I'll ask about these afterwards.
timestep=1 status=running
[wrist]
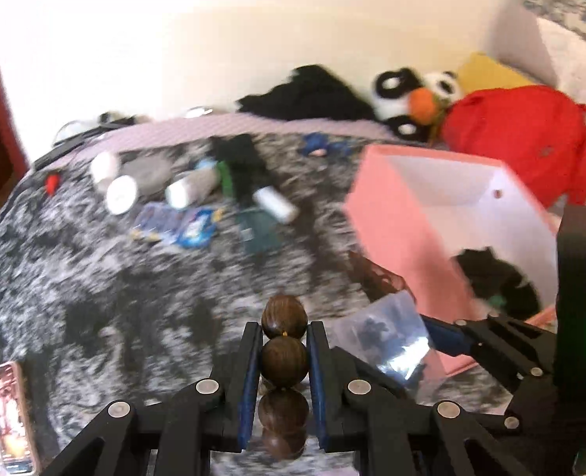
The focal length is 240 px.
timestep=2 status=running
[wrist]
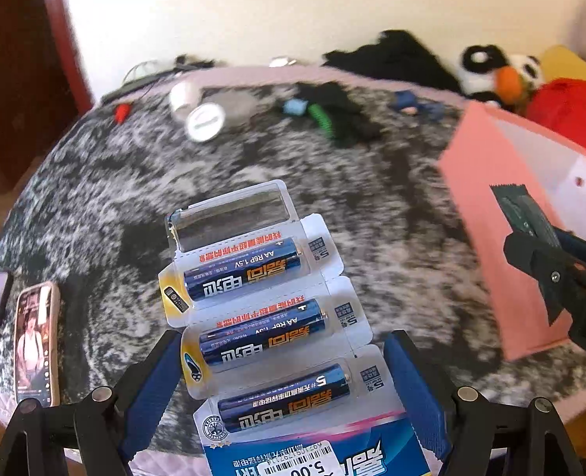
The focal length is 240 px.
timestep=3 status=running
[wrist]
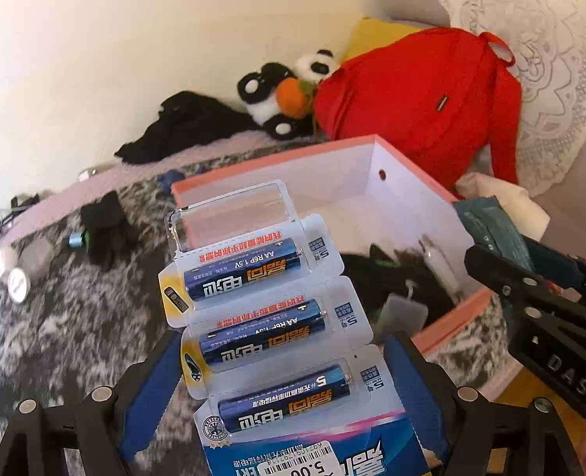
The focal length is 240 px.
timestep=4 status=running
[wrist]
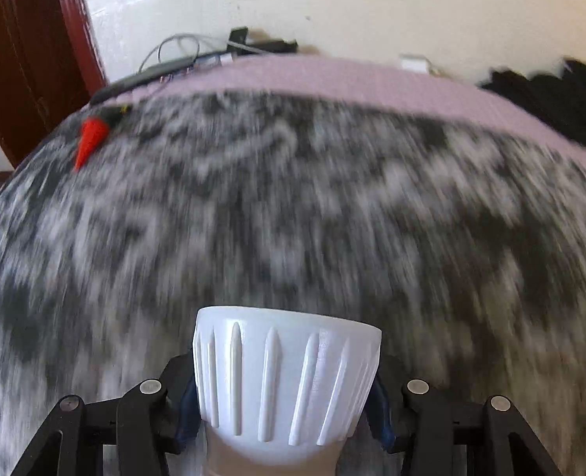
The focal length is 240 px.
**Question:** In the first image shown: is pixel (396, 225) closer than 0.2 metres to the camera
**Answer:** No.

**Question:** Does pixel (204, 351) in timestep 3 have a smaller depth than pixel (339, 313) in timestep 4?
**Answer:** Yes.

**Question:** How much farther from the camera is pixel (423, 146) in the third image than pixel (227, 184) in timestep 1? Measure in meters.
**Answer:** 0.078 metres.

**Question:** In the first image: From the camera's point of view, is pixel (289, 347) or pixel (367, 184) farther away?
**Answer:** Pixel (367, 184).

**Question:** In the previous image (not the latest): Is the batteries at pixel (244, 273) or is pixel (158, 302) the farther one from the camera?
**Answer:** Pixel (158, 302).

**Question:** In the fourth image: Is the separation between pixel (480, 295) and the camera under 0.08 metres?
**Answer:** No.

